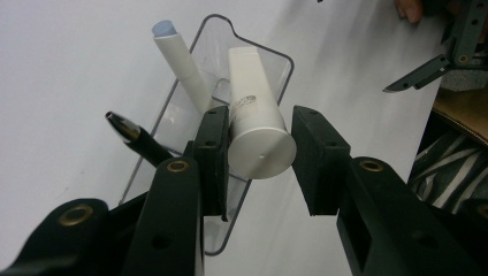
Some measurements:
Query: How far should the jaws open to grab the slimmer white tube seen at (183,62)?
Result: 1.1 centimetres
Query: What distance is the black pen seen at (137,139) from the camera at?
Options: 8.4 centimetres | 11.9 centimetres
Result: 11.9 centimetres
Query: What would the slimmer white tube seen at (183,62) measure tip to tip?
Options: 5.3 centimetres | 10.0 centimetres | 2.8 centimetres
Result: 5.3 centimetres
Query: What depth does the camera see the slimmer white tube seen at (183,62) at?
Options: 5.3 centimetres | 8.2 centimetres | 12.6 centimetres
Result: 12.6 centimetres
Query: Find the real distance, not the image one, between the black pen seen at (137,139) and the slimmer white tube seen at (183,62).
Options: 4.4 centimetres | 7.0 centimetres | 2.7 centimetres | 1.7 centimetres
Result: 4.4 centimetres
